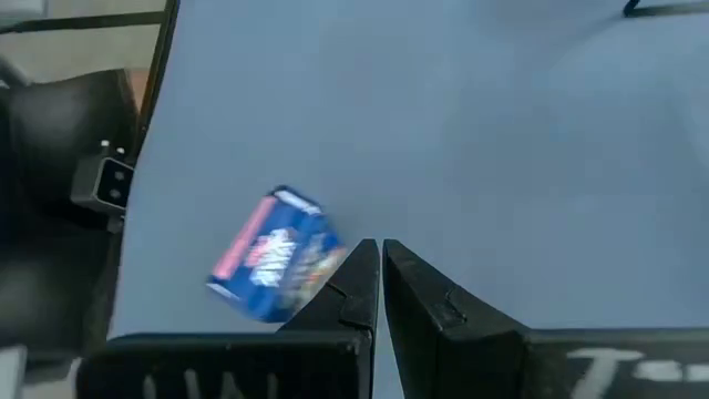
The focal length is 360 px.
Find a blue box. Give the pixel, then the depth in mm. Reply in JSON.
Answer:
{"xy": [277, 257], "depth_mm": 205}

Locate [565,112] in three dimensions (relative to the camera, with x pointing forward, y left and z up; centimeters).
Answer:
(34.4, -20.5, 8.2)

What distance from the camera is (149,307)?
0.335 metres

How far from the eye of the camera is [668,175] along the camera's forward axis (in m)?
0.315

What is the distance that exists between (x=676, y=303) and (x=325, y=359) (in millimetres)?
368

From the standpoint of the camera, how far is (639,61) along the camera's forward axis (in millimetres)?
351

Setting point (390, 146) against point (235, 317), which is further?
point (390, 146)

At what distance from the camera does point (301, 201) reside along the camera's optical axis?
0.219m

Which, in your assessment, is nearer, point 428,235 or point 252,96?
point 428,235

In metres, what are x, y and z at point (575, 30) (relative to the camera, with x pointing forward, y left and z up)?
(0.369, -0.231, 0.173)

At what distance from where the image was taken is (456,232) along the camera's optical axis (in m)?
0.322

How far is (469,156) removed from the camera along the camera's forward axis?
1.121 ft

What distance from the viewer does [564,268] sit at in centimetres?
30.2

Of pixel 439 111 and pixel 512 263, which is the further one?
pixel 439 111

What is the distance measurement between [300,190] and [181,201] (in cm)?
12.4

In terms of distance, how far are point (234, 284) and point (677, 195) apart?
1.205 ft

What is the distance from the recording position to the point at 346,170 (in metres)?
0.353

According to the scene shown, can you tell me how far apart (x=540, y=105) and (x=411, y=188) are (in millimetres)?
151
